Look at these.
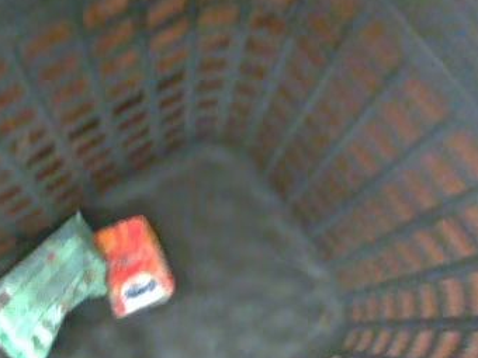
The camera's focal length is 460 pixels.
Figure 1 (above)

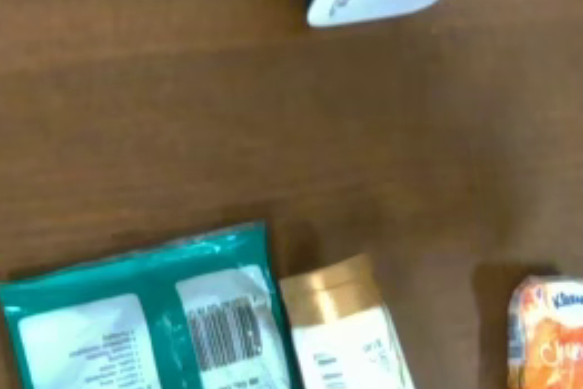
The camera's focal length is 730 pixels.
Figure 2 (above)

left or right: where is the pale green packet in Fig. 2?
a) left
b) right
a
